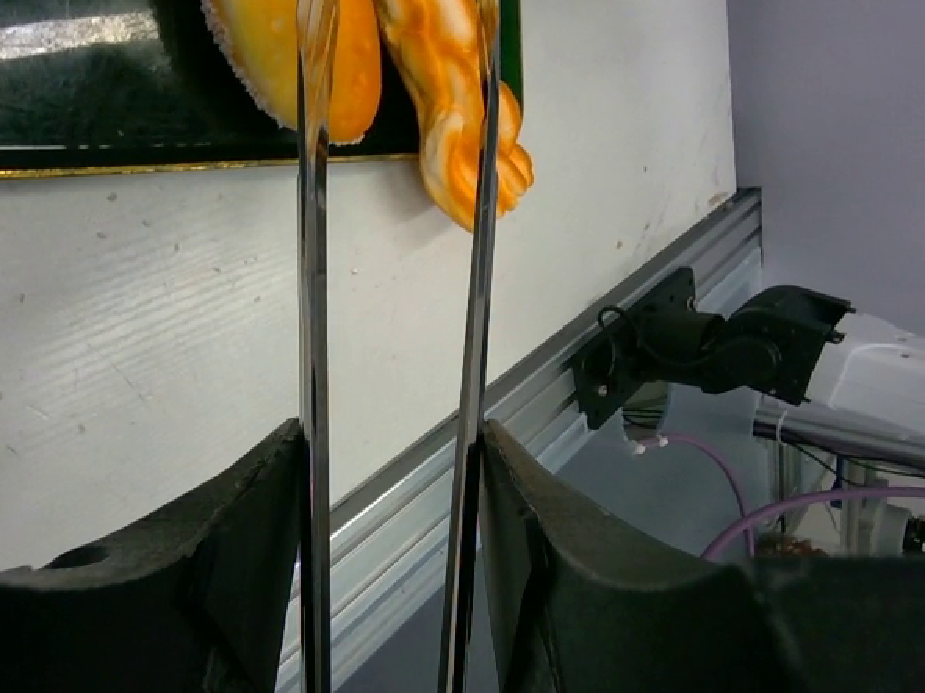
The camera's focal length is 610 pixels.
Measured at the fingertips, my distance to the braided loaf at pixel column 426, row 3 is 226 mm.
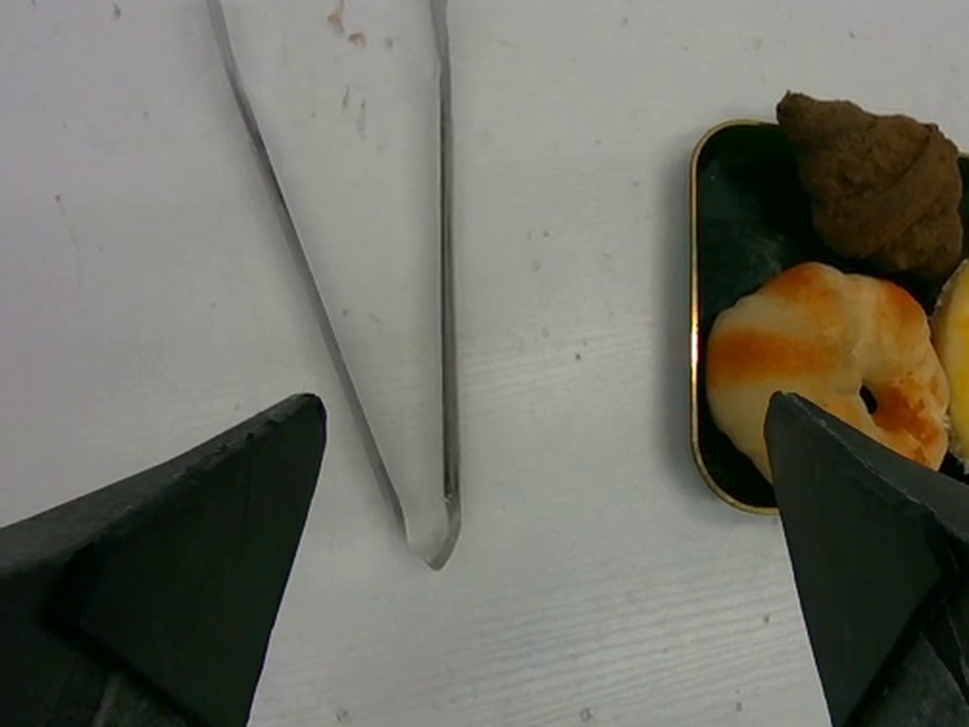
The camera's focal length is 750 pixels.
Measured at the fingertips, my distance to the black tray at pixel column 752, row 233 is 240 mm.
